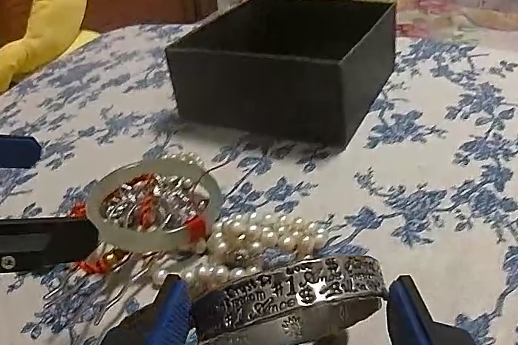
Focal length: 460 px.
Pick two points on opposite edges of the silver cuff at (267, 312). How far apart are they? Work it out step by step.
Actual size ≈ 5.3 cm
Edges: (195, 332), (384, 280)
Apparent size = √((384 − 195)² + (332 − 280)²) = 196 px
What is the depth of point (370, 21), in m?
0.345
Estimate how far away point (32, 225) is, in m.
0.143
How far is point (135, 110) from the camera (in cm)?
35.6
